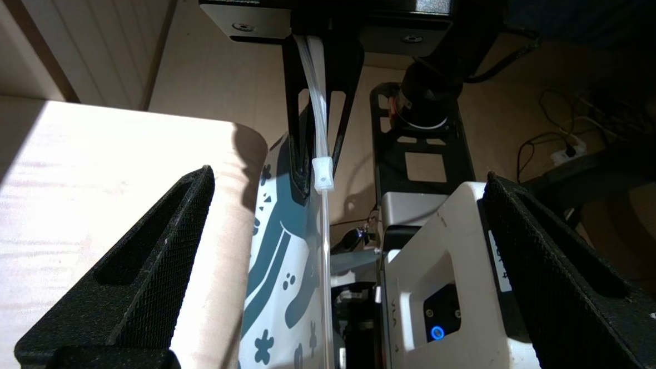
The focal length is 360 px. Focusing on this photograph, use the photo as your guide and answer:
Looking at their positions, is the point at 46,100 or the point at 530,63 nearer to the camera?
the point at 46,100

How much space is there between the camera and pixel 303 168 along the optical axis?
0.170 m

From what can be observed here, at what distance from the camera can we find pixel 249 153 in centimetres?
35.4

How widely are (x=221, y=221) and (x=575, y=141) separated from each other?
1.675 m

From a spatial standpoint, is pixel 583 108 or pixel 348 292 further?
pixel 583 108

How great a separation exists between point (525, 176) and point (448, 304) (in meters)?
1.164

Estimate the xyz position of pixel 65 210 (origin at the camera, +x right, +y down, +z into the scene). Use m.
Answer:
(-0.215, 0.021, 0.290)

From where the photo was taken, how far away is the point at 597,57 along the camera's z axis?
1617mm

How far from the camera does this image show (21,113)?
1.077 feet

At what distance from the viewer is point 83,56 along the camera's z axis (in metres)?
0.803

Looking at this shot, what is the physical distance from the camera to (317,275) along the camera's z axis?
0.425 feet

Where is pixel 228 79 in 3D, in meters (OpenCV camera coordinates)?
(-0.379, -0.397, 1.378)

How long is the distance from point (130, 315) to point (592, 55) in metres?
2.040

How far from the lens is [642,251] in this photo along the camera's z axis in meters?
1.220

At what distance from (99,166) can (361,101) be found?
3.926 ft

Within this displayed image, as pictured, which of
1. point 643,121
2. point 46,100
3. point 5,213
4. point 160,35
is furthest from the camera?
point 643,121

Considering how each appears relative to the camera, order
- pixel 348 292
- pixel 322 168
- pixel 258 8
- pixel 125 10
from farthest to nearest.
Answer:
pixel 125 10, pixel 348 292, pixel 258 8, pixel 322 168

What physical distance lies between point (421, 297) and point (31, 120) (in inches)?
16.80

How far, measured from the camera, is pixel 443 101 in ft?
1.742

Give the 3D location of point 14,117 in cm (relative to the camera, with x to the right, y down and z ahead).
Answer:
(-28.7, -6.1, 32.5)

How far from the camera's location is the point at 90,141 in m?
0.326
